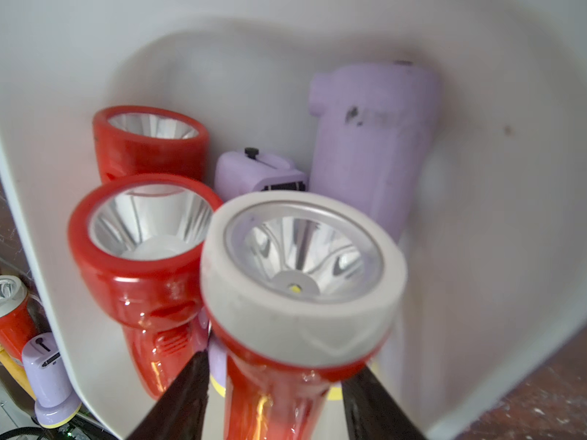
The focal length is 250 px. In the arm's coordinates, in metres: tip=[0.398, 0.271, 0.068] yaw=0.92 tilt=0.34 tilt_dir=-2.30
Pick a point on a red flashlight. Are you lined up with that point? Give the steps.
Red flashlight: at (138, 226)
Spot straight below the gripper: (273, 362)
Error right in the image ≈ -0.052 m
Error up in the image ≈ 0.046 m
Image right, in the arm's axes = (cos(yaw), sin(yaw)) = (cos(0.92), sin(0.92)) = (0.606, 0.796)
Image up, in the arm's axes = (-sin(yaw), cos(yaw)) = (-0.796, 0.606)
Move = error right × image right + error up × image up = -0.052 × (0.606, 0.796) + 0.046 × (-0.796, 0.606) = (-0.068, -0.014) m
Goal = tip + move = (0.398, 0.271) + (-0.068, -0.014) = (0.330, 0.257) m
Length of the move = √((-0.068)² + (-0.014)²) = 0.069 m
Lined up (within 0.02 m)? 0.069 ≥ 0.02, so no
